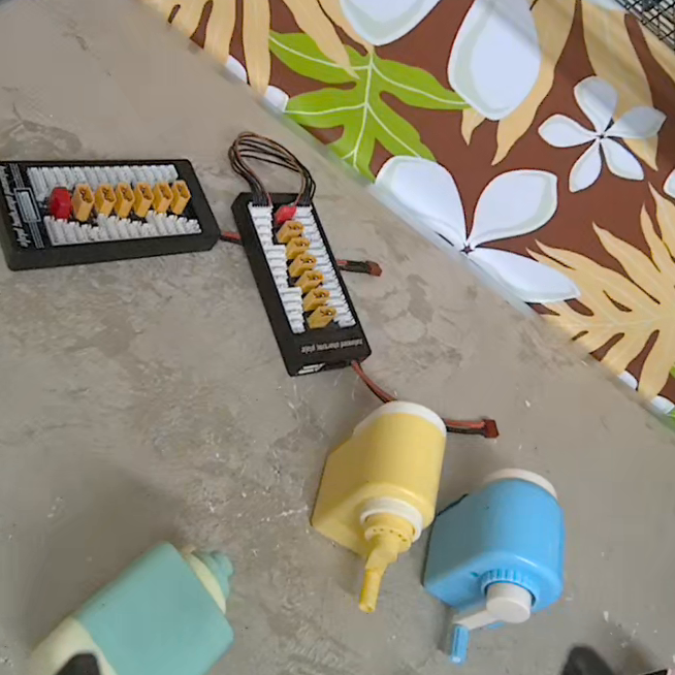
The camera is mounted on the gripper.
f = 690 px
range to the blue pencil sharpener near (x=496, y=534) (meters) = 0.42
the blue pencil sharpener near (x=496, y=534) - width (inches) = 4
